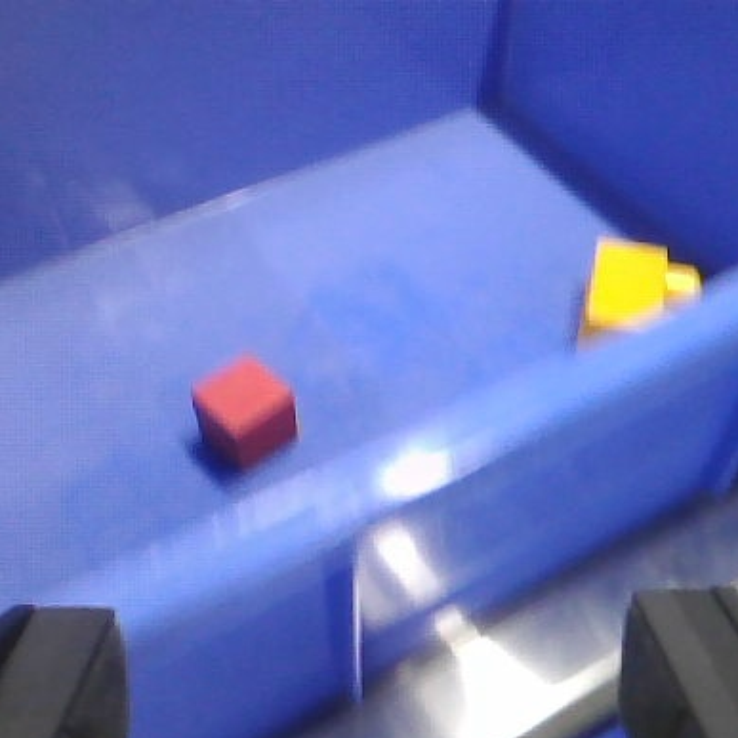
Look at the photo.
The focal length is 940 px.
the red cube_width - 1.8 inches
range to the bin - 10.0 inches
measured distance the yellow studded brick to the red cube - 8.0 inches
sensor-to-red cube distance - 16.7 inches
